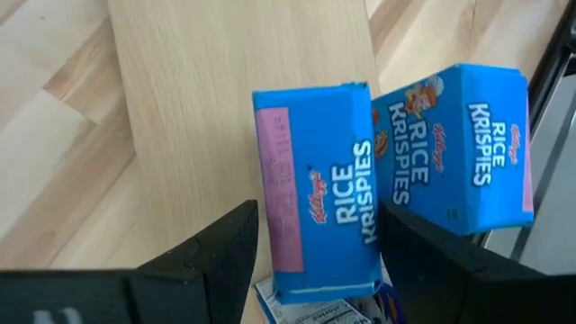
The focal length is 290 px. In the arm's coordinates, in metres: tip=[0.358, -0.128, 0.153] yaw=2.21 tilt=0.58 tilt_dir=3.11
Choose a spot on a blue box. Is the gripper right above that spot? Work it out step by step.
Blue box: pixel (317, 189)
Spot straight below the gripper: (318, 212)
Offset right in the picture ≈ -0.007 m
Offset up in the picture ≈ 0.009 m
Picture right, in the arm's axes = (cos(yaw), sin(yaw)) = (cos(2.21), sin(2.21)) = (-0.597, 0.803)
Picture up, in the arm's axes = (-sin(yaw), cos(yaw)) = (-0.803, -0.597)
Move = offset right * picture right + offset up * picture up = -0.007 * (-0.597, 0.803) + 0.009 * (-0.803, -0.597) = (-0.003, -0.011) m
Target = tip + move = (0.358, -0.128) + (-0.003, -0.011) = (0.355, -0.139) m
Length of the move = sqrt((-0.003)^2 + (-0.011)^2) = 0.011 m
Lined up (within 0.02 m)? 0.011 < 0.02, so yes
